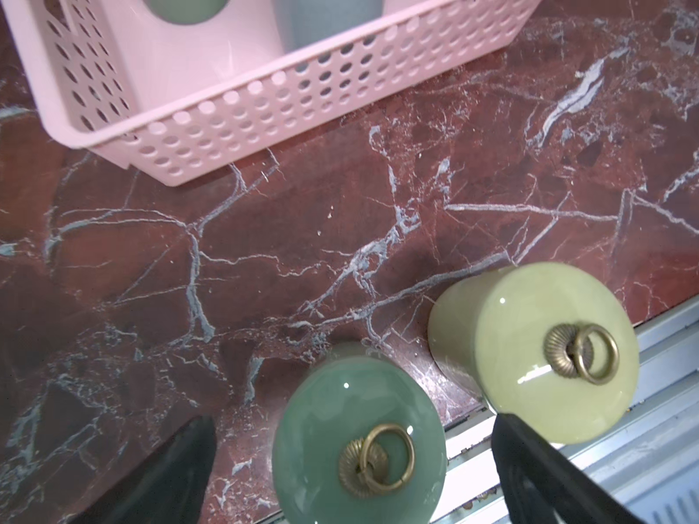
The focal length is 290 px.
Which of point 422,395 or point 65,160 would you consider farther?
point 65,160

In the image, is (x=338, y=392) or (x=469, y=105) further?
(x=469, y=105)

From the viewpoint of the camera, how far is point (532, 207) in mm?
240

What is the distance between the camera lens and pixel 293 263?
22.8 cm

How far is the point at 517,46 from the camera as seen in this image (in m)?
0.258

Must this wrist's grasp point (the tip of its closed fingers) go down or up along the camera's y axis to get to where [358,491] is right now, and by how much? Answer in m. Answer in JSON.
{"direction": "down", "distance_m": 0.038}

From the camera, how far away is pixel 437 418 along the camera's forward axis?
138 mm

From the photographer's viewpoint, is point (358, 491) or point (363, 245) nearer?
point (358, 491)

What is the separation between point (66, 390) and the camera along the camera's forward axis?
21.1 centimetres

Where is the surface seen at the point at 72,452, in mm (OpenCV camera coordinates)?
(-192, 124, 206)

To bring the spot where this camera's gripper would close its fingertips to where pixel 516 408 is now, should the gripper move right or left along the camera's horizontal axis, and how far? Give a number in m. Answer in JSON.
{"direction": "right", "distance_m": 0.075}

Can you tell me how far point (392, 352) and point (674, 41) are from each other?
37.0cm

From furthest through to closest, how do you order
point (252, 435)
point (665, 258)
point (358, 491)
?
point (665, 258) > point (252, 435) > point (358, 491)

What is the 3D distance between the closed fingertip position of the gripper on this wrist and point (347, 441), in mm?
35

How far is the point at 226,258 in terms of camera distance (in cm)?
22.6

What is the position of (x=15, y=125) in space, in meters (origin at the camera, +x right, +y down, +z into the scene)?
(-0.262, -0.100, 0.233)

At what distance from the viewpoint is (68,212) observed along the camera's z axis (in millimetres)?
226

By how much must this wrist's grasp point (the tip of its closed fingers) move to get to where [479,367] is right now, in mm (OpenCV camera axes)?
(61, -3, 44)

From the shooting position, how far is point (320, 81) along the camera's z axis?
18.7 centimetres

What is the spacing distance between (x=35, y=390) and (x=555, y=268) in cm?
34.1

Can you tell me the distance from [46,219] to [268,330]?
186mm

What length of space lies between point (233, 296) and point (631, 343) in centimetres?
23.8

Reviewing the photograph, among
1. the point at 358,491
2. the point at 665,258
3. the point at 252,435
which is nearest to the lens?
the point at 358,491

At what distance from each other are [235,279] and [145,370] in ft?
0.284

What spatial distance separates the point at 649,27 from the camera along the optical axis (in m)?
0.266

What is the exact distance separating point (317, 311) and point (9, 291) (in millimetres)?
226

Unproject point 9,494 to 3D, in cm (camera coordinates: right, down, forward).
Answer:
(-23.0, 14.7, 20.2)
